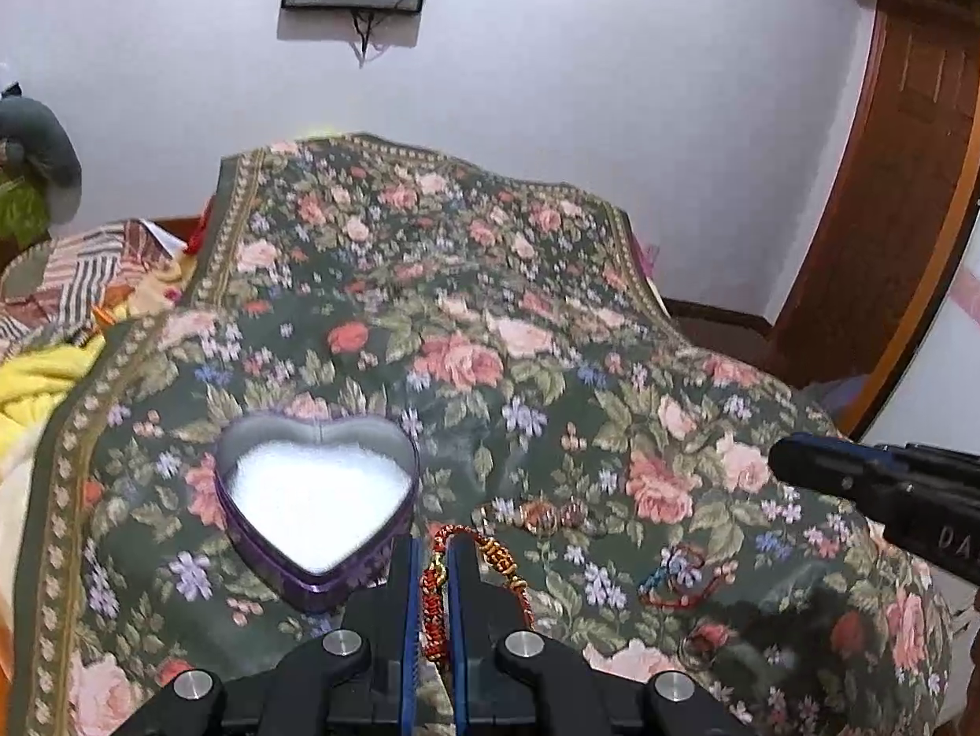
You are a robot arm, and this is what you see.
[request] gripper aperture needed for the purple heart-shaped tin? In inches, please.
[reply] 3.4 inches.
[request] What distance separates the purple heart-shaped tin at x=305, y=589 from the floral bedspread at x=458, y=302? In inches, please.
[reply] 10.6 inches.
